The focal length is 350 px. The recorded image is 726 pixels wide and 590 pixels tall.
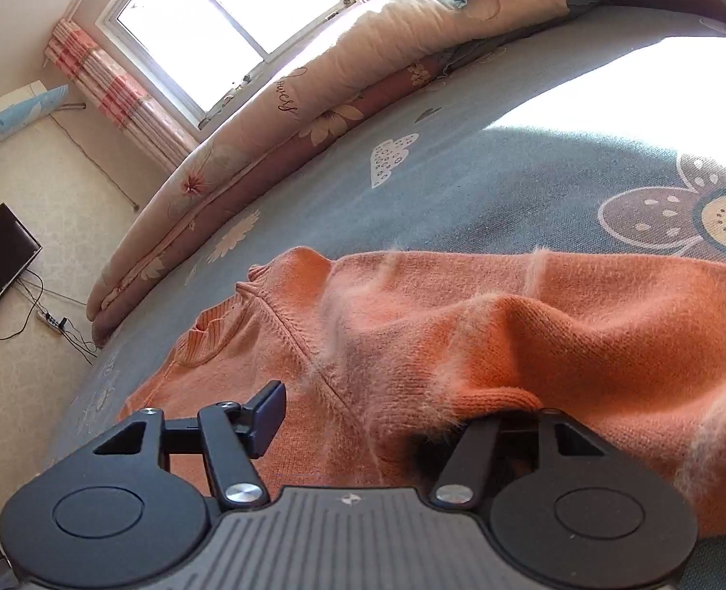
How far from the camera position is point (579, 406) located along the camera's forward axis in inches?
3.52

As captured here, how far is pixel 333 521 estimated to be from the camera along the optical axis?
0.164ft

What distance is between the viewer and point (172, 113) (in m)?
2.10

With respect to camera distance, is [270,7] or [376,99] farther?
[270,7]

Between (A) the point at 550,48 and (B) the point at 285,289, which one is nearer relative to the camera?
(B) the point at 285,289

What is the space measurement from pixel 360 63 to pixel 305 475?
0.66m

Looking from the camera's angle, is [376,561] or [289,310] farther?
[289,310]

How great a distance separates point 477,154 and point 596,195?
0.396 feet

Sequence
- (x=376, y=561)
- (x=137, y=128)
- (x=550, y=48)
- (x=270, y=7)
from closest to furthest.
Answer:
(x=376, y=561) → (x=550, y=48) → (x=270, y=7) → (x=137, y=128)

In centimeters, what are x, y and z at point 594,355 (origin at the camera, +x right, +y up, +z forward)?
(6.8, -1.7, 8.8)

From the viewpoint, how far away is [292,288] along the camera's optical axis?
9.05 inches

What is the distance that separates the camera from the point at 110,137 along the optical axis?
2.00m

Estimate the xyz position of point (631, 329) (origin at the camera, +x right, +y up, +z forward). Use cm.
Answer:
(8.0, -0.9, 8.4)

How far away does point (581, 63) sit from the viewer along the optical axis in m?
0.26

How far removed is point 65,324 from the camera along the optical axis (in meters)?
1.55

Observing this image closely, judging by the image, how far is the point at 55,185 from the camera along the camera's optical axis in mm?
1726

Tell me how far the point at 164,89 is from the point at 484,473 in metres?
2.86

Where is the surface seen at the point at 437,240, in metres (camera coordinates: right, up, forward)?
(0.047, 0.034, 0.220)

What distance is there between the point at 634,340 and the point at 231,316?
26.7 centimetres

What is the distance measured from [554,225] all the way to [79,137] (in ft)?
10.28

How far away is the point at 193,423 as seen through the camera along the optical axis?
0.09 m

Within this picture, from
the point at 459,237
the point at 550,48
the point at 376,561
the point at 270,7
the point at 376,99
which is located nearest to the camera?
the point at 376,561

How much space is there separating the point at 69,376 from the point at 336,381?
2106mm
